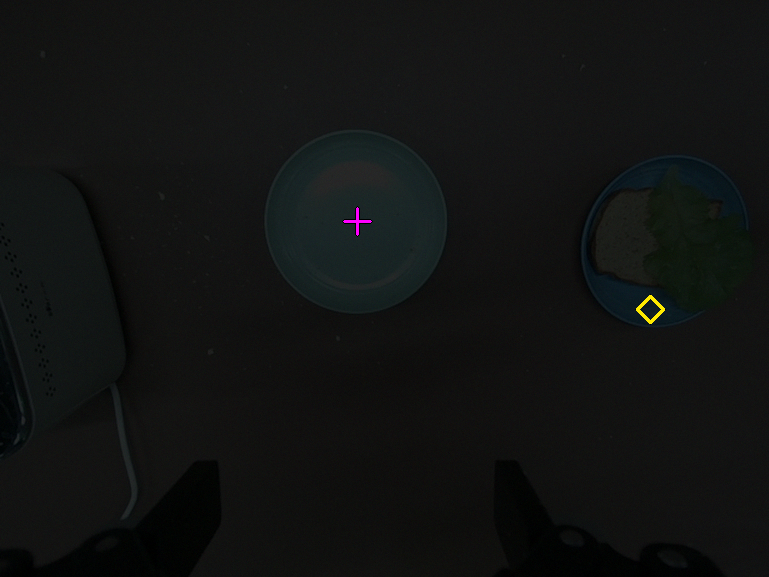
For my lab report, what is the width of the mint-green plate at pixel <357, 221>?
About 199 millimetres
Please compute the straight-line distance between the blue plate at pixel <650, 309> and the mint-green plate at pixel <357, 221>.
About 366 millimetres
